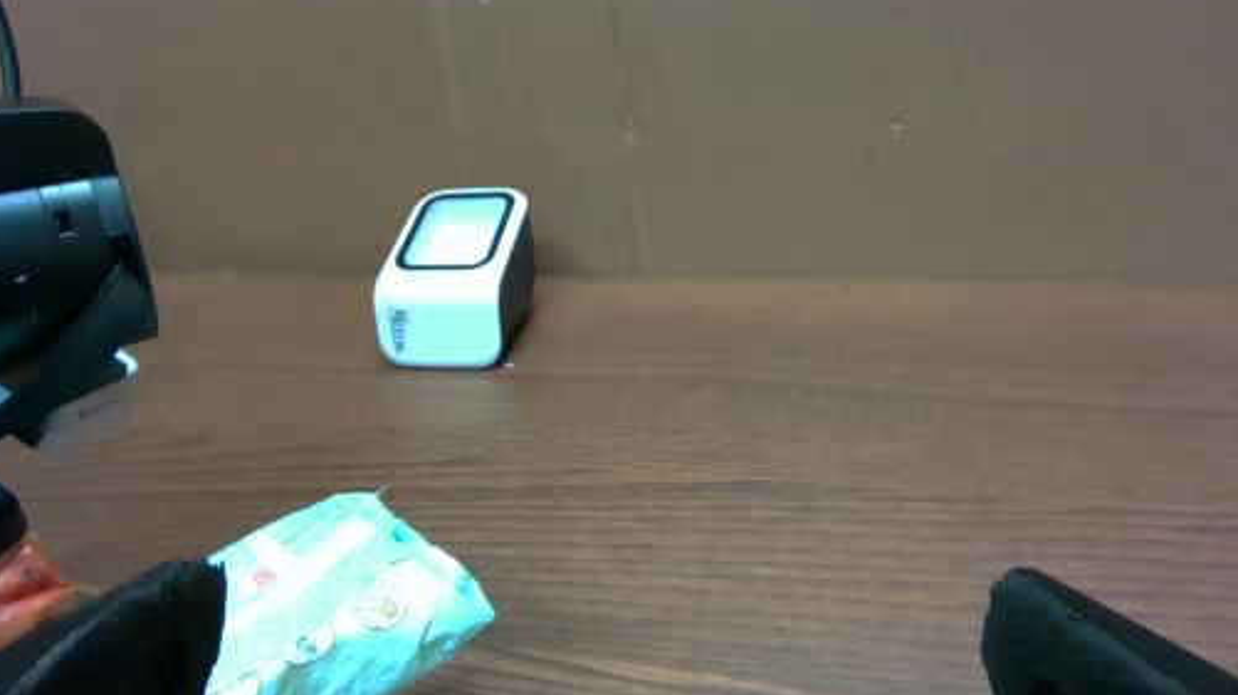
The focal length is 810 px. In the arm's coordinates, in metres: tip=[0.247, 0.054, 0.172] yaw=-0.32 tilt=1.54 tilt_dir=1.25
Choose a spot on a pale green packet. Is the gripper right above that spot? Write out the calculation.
Pale green packet: pixel (357, 607)
Where the gripper would land: below the picture
Error right in the picture: about -0.074 m
Error up in the picture: about 0.084 m
Picture right, in the arm's axes = (cos(yaw), sin(yaw)) = (cos(-0.32), sin(-0.32)) = (0.949, -0.315)
Picture up, in the arm's axes = (-sin(yaw), cos(yaw)) = (0.315, 0.949)
Move = error right * picture right + error up * picture up = -0.074 * (0.949, -0.315) + 0.084 * (0.315, 0.949) = (-0.044, 0.103) m
New position = tip + move = (0.247, 0.054) + (-0.044, 0.103) = (0.203, 0.157) m
Distance to move = sqrt((-0.044)^2 + 0.103^2) = 0.112 m
Lined up (within 0.02 m)? 0.112 >= 0.02, so no
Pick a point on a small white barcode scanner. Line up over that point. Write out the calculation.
Small white barcode scanner: pixel (455, 280)
Where the gripper would land: below the picture
Error right in the picture: about -0.114 m
Error up in the picture: about 0.407 m
Picture right, in the arm's axes = (cos(yaw), sin(yaw)) = (cos(-0.32), sin(-0.32)) = (0.949, -0.315)
Picture up, in the arm's axes = (-sin(yaw), cos(yaw)) = (0.315, 0.949)
Move = error right * picture right + error up * picture up = -0.114 * (0.949, -0.315) + 0.407 * (0.315, 0.949) = (0.020, 0.422) m
New position = tip + move = (0.247, 0.054) + (0.020, 0.422) = (0.267, 0.476) m
Distance to move = sqrt(0.020^2 + 0.422^2) = 0.422 m
Already lined up (within 0.02 m)? 0.422 >= 0.02, so no
